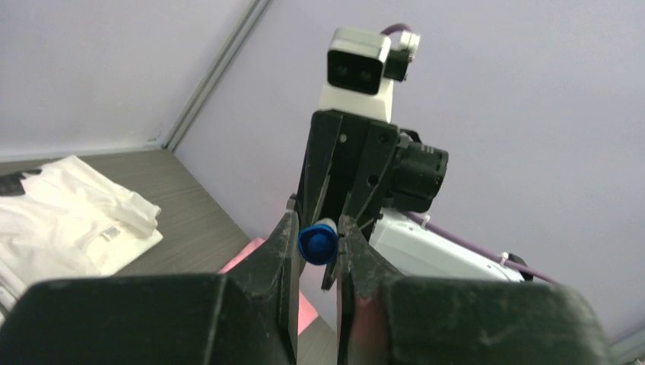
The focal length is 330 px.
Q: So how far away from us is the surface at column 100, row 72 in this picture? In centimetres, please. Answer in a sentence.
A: Along the camera's viewing axis, the surface at column 100, row 72 is 59 centimetres out.
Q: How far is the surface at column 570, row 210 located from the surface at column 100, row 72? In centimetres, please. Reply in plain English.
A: Straight-line distance, the surface at column 570, row 210 to the surface at column 100, row 72: 91 centimetres.
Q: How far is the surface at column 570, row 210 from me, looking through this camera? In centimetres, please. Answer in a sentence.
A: The estimated depth of the surface at column 570, row 210 from the camera is 61 centimetres.
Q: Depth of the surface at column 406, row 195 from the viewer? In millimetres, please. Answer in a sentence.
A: The distance from the camera to the surface at column 406, row 195 is 331 millimetres.
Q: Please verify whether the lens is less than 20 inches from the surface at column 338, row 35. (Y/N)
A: Y
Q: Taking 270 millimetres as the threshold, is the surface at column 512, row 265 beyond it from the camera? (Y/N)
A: Y
